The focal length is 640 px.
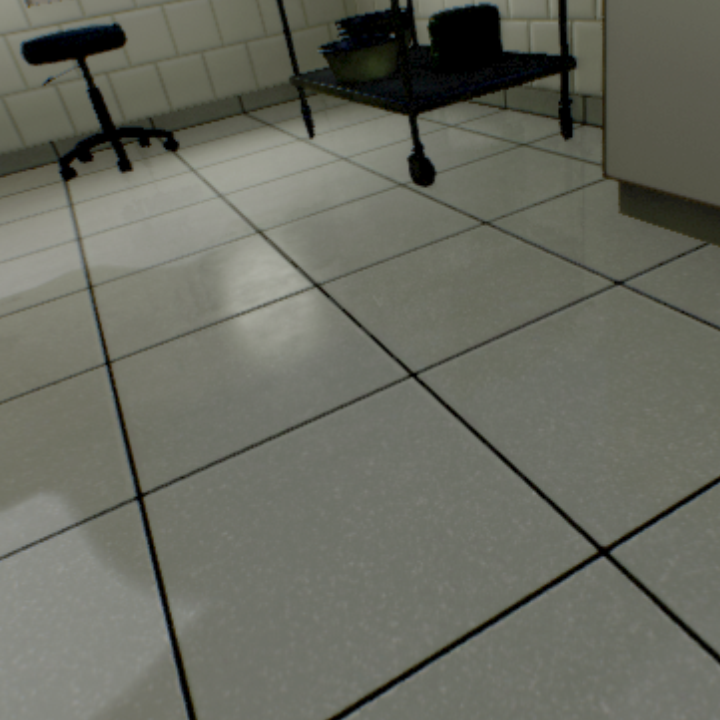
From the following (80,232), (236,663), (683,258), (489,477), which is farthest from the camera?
(80,232)

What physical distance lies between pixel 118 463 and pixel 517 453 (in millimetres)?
679

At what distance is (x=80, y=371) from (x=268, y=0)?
289 cm

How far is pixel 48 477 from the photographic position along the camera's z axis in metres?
1.15

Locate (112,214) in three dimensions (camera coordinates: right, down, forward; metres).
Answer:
(-0.91, -0.54, 2.46)

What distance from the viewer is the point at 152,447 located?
1160mm

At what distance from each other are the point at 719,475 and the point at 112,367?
1196 mm

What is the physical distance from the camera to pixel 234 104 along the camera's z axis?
12.1ft

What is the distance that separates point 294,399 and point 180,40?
118 inches

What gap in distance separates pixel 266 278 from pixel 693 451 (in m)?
1.14

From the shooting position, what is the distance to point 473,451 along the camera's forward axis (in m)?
0.97

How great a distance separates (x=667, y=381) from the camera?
1.01 m

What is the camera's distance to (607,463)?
0.89m

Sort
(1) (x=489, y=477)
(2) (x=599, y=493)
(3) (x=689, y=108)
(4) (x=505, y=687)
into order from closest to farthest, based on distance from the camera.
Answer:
(4) (x=505, y=687) < (2) (x=599, y=493) < (1) (x=489, y=477) < (3) (x=689, y=108)

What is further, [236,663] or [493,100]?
[493,100]

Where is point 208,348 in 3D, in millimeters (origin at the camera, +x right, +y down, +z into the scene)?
(-324, -27, 1428)

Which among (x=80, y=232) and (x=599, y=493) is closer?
(x=599, y=493)

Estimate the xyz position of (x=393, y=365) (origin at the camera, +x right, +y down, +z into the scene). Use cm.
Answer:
(7, 1, 122)

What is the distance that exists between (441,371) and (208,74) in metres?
3.06

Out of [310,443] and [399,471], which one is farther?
[310,443]

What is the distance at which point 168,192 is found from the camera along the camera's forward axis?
8.45ft

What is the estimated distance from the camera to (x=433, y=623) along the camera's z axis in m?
0.75

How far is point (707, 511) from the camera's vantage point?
785 mm
